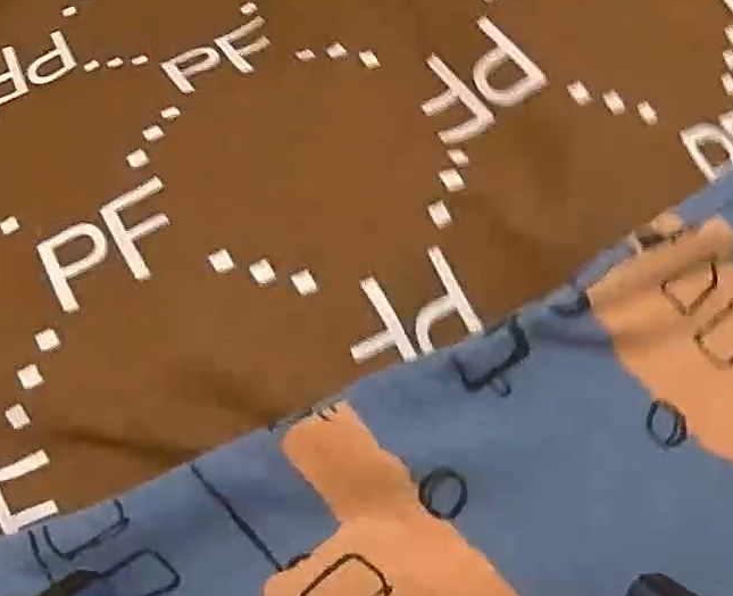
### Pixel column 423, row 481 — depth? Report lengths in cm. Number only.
16.1

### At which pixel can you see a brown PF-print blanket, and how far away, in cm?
column 132, row 157, 19.9 centimetres

